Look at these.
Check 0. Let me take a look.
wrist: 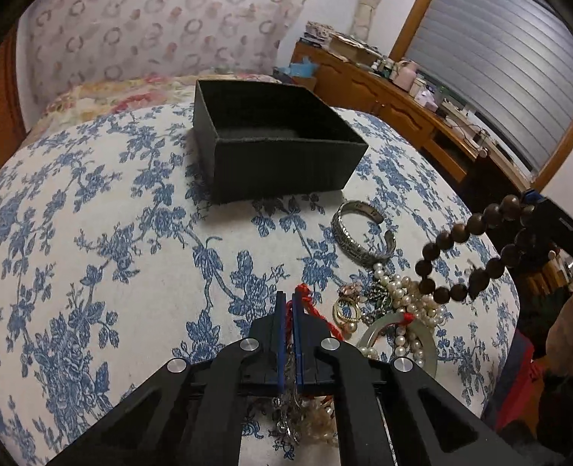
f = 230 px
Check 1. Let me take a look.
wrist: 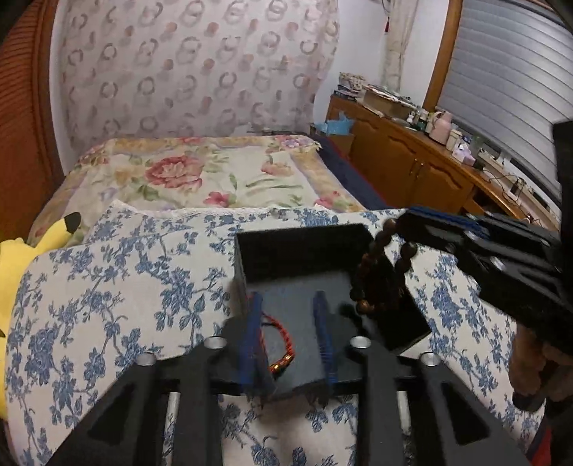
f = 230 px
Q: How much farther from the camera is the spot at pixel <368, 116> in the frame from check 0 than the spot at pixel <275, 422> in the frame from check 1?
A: 28.6 cm.
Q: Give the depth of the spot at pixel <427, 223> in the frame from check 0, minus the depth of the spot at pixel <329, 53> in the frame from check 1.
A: -133.8 cm.
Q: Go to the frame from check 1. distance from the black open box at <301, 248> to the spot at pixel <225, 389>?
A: Approx. 16.4 cm.
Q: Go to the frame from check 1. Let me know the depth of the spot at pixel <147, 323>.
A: Approx. 16.8 cm.
